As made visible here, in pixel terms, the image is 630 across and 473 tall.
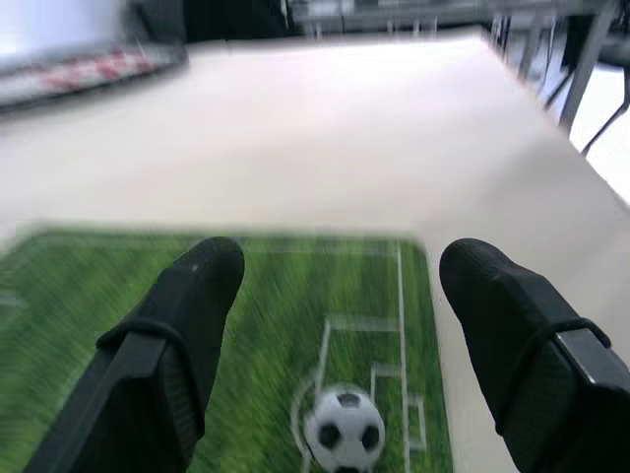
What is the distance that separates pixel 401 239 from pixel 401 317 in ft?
0.183

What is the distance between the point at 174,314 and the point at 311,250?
0.148m

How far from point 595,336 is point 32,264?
0.894ft

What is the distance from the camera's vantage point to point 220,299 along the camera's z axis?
0.090 meters

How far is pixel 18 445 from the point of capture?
0.460ft

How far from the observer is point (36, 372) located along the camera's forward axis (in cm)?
16.5

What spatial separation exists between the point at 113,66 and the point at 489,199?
57.0 centimetres

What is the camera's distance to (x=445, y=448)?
124mm

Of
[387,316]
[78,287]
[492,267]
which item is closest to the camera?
[492,267]

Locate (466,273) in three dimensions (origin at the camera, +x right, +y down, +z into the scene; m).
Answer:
(0.036, 0.008, 0.093)

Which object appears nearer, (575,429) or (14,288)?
(575,429)

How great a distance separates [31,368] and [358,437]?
145mm

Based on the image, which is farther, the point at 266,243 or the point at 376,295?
the point at 266,243

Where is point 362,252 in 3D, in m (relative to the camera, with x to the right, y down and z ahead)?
(0.026, 0.008, 0.209)

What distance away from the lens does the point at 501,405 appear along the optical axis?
0.245ft

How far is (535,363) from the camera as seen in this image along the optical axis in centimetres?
6.7

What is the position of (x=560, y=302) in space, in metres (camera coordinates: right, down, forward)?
(0.044, 0.012, 0.069)

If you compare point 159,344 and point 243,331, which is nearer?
point 159,344

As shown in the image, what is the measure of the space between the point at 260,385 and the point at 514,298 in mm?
107

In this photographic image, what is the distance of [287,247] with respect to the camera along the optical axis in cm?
21.7

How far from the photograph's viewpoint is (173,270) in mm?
80

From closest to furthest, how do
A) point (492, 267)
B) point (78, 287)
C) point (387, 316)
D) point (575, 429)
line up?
1. point (575, 429)
2. point (492, 267)
3. point (387, 316)
4. point (78, 287)

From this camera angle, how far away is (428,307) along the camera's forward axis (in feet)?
0.571
